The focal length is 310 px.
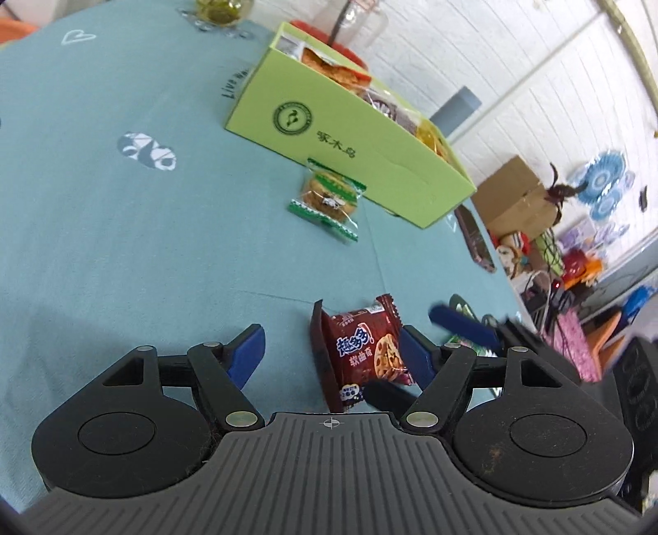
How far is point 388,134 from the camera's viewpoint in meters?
0.28

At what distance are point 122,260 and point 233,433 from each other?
0.14 meters

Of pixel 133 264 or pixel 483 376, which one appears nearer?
pixel 483 376

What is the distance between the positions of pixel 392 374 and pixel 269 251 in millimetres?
119

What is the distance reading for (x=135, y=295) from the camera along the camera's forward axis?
13.8cm

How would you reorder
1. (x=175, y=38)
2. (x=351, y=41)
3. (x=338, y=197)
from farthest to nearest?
(x=351, y=41)
(x=175, y=38)
(x=338, y=197)

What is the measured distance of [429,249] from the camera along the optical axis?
383 mm

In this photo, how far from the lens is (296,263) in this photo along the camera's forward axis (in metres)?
0.23

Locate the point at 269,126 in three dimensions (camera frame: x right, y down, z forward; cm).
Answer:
(-6.0, -12.1, 25.9)

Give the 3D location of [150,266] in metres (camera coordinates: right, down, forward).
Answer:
(-0.105, 0.005, 0.151)

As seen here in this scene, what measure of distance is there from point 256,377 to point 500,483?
5.67 inches

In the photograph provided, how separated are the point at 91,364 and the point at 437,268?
0.36 meters

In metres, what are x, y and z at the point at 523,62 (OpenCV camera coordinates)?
(0.515, -0.537, 0.593)

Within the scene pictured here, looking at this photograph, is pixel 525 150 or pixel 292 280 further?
pixel 525 150

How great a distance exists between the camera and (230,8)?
0.38 m

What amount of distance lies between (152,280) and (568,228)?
1625 mm

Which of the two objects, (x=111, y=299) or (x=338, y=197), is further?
(x=338, y=197)

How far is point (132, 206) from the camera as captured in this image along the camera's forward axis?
16.0 centimetres

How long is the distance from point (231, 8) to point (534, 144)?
0.96m

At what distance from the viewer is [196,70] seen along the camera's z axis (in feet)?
0.93

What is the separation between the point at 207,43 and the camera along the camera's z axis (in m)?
0.34

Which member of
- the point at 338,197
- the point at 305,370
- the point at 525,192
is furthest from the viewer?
the point at 525,192

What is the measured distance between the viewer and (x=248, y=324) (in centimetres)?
17.5
